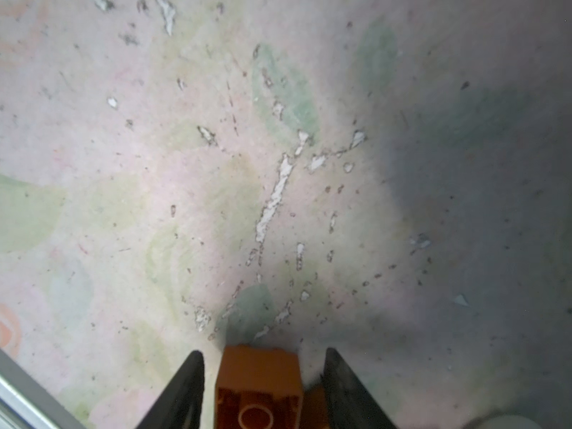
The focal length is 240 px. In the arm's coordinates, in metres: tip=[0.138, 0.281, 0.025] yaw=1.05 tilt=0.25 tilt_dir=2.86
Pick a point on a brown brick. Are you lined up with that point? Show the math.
Brown brick: at (258, 379)
Where the gripper would land: (257, 363)
Gap right in the picture ≈ 0.001 m
Gap up in the picture ≈ -0.002 m
Picture right, in the arm's axes = (cos(yaw), sin(yaw)) = (cos(1.05), sin(1.05)) = (0.498, 0.867)
Picture up, in the arm's axes = (-sin(yaw), cos(yaw)) = (-0.867, 0.498)
Move = gap right × picture right + gap up × picture up = 0.001 × (0.498, 0.867) + (-0.002) × (-0.867, 0.498) = (0.002, 0.000) m
Goal = tip + move = (0.138, 0.281) + (0.002, 0.000) = (0.140, 0.281) m
Length of the move = √(0.002² + 0.000²) = 0.002 m
Lined up (within 0.02 m)? 0.002 < 0.02, so yes
